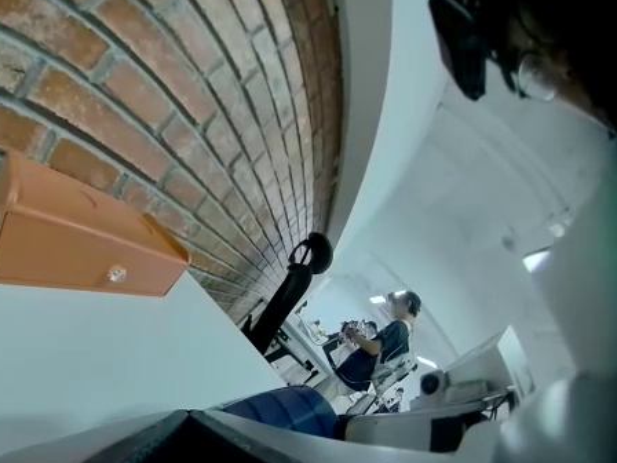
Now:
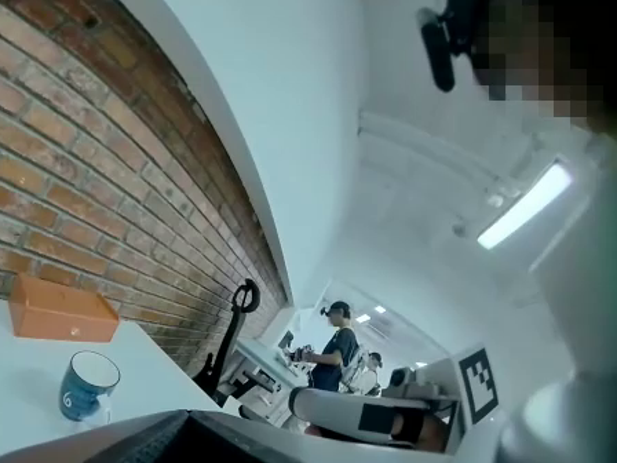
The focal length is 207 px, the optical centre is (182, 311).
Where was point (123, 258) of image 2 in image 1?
[194, 161]
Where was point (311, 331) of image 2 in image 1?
[328, 301]
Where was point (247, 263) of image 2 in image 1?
[309, 214]
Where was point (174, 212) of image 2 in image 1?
[272, 115]
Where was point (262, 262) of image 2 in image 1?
[320, 217]
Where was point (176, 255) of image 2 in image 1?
[256, 180]
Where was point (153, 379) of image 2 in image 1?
[233, 363]
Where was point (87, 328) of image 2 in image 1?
[138, 270]
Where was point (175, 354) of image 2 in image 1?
hidden
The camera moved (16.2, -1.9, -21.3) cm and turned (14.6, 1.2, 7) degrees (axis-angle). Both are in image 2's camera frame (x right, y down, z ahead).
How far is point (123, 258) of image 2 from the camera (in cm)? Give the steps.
In image 1: (194, 161)
Lens distortion: too large to triangulate
Estimated depth ≈ 59.6 cm
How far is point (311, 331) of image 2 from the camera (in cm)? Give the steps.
In image 1: (328, 301)
Lens distortion: too large to triangulate
Estimated depth ≈ 403.4 cm
